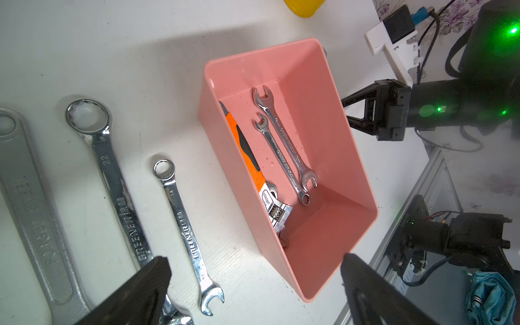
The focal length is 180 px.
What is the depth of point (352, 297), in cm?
8.6
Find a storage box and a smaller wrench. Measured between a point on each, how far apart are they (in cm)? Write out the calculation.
Storage box: at (327, 226), depth: about 26.3 cm
Smaller wrench: at (262, 126), depth: about 26.5 cm
Difference in the image plane: about 16.4 cm
Depth difference = 26.5 - 26.3 = 0.2 cm
Total distance = sqrt(difference in the image plane^2 + depth difference^2) = sqrt(16.4^2 + 0.2^2) = 16.4 cm
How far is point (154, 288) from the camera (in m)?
0.082
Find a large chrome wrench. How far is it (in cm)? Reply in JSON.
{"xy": [96, 138], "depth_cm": 17.4}
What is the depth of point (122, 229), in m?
0.180
